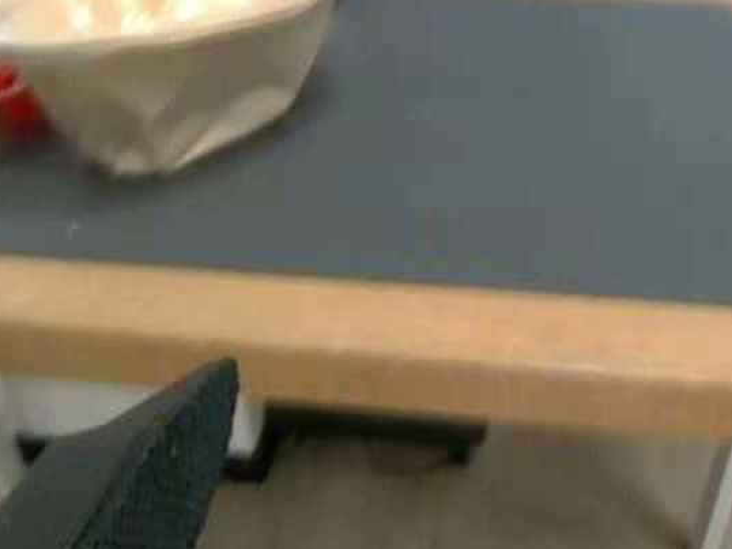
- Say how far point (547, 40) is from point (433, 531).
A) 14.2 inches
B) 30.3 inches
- B
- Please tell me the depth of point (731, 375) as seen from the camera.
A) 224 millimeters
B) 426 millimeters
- A
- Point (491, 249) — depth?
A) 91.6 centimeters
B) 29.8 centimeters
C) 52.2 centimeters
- B
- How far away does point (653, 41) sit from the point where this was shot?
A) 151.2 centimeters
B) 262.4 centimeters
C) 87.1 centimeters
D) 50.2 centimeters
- D
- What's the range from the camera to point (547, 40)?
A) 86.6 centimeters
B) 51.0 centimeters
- B
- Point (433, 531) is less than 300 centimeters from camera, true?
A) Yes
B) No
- A
